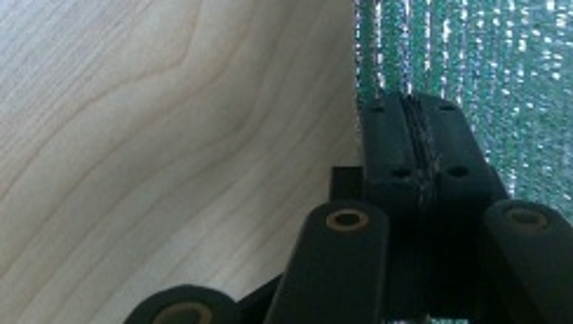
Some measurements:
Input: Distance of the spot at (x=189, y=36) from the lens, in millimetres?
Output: 147 mm
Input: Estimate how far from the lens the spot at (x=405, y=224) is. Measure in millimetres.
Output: 81 mm
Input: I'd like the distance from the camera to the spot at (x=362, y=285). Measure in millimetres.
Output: 61 mm
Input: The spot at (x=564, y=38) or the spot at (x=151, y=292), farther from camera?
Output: the spot at (x=151, y=292)
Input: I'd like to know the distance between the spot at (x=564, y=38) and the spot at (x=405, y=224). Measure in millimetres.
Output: 97 mm
